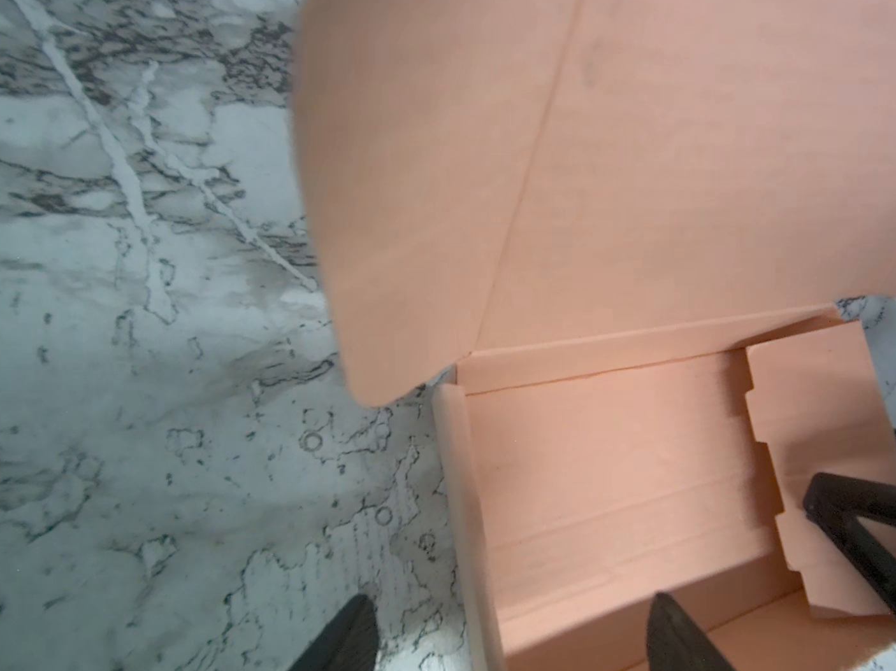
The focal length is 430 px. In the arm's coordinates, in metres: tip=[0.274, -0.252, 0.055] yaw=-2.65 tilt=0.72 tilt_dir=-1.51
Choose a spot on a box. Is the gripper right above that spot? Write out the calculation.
Box: pixel (606, 479)
Where the gripper would land: (455, 563)
Error right in the image ~ 0.053 m
Error up in the image ~ 0.024 m
Image right, in the arm's axes = (cos(yaw), sin(yaw)) = (cos(-2.65), sin(-2.65)) = (-0.882, -0.472)
Image up, in the arm's axes = (-sin(yaw), cos(yaw)) = (0.472, -0.882)
Move = error right * image right + error up * image up = 0.053 * (-0.882, -0.472) + 0.024 * (0.472, -0.882) = (-0.035, -0.046) m
New position = tip + move = (0.274, -0.252) + (-0.035, -0.046) = (0.239, -0.298) m
Length of the move = sqrt((-0.035)**2 + (-0.046)**2) = 0.058 m
Lined up (within 0.02 m)? 0.058 >= 0.02, so no
